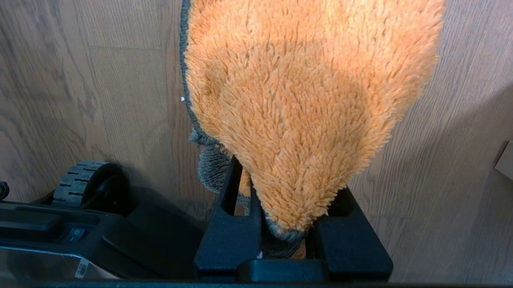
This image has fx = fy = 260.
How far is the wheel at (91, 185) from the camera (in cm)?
47.6
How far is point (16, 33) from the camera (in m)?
0.433
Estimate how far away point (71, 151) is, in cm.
52.6
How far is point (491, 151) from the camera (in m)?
0.434
